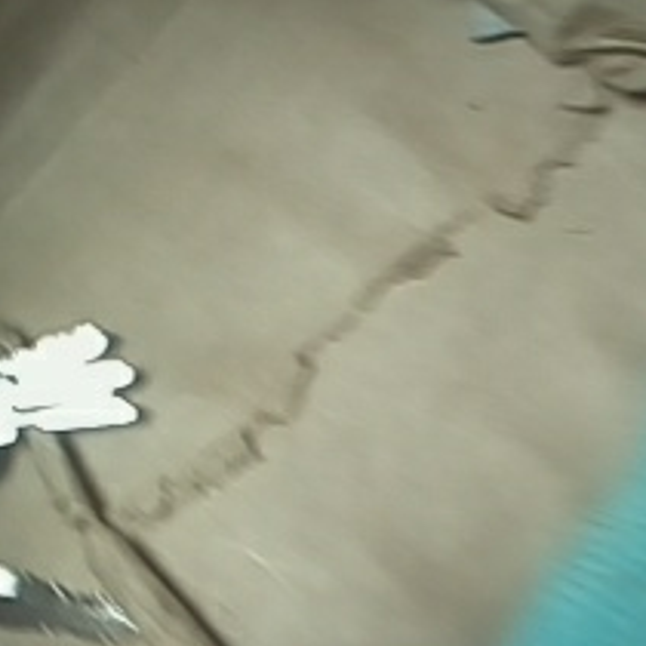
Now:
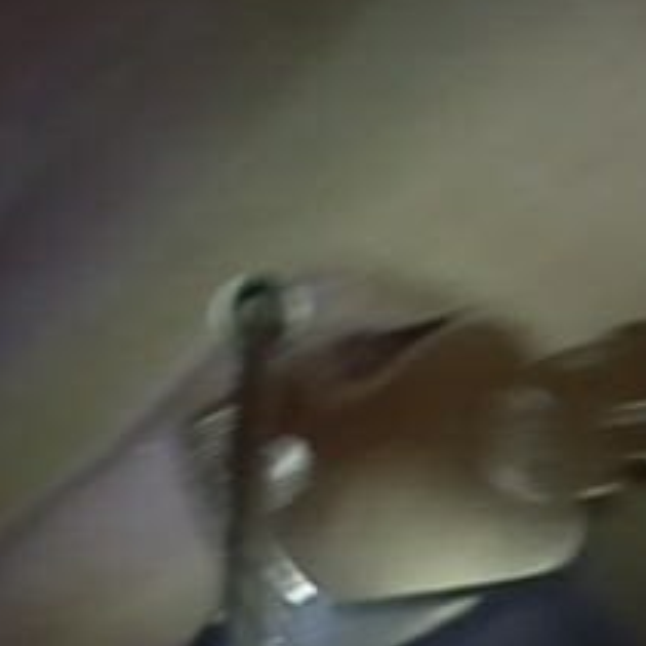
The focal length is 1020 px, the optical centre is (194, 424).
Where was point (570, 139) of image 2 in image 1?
[14, 242]
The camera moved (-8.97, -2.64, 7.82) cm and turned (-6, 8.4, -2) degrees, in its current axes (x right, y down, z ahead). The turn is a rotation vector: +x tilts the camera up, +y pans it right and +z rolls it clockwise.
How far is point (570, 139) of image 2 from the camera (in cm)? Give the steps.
In image 1: (14, 242)
Lens distortion: small
Corrected for the turn = (14, 242) rotated by (6, -8.4, 2) degrees = (-143, 110)
Shift in x = -143 - 570 = -713 px
Pixels from centre = -143 - 194 = -337 px
Depth = (focal length * move right - pixels from centre * move ahead) / shift = (1020 * (-8.97) - (-337) * 7.82) / (-713) = (-9149.4 - (-2635.34)) / (-713) = -6514.06 / (-713) = 9.1 cm
